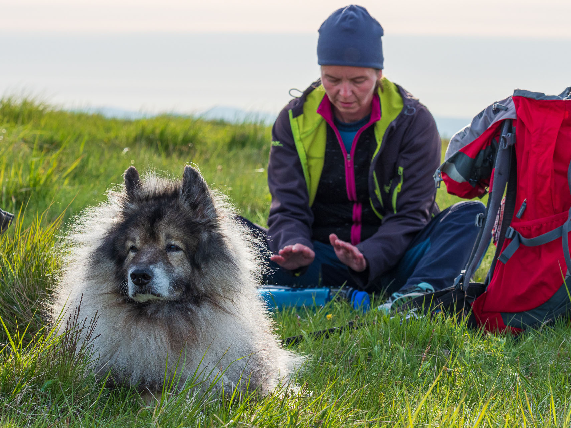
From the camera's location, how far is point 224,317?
2705 millimetres

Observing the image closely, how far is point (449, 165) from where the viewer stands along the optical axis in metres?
3.57

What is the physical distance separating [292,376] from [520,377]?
113 cm

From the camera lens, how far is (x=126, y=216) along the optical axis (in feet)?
8.88

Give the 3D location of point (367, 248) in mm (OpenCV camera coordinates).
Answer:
(566, 241, 3925)

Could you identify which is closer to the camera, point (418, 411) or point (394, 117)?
point (418, 411)

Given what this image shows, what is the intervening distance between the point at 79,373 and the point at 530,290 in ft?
8.46

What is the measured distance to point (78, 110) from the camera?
1136cm

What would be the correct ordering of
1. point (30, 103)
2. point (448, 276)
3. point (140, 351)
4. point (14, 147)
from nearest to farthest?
point (140, 351)
point (448, 276)
point (14, 147)
point (30, 103)

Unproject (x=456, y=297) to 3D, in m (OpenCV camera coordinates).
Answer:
(1.06, 0.51, 3.52)

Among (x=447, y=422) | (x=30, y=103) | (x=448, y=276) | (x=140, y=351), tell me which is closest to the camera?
(x=447, y=422)

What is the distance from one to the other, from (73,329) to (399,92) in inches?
116

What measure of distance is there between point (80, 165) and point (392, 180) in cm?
406

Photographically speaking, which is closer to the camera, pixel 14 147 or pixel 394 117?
pixel 394 117

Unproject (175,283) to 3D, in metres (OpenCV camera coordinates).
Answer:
(-0.50, 0.31, 2.57)

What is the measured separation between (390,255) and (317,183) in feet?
2.61

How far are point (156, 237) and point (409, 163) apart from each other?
2.17 m

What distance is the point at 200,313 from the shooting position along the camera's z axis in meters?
2.67

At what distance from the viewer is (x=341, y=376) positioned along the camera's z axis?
2.70 metres

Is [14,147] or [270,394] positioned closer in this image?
[270,394]

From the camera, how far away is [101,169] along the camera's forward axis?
667 centimetres

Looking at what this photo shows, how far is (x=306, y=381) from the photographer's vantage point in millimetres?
2734

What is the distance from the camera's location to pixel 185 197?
2702mm
